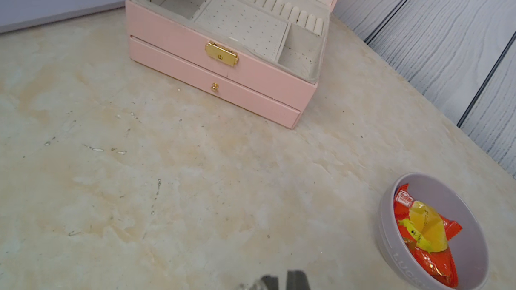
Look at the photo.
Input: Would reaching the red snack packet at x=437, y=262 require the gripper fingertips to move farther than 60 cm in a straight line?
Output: No.
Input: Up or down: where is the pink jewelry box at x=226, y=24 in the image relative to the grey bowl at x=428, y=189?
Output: Up.
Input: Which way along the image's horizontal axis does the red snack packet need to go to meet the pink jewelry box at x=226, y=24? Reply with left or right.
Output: Left.
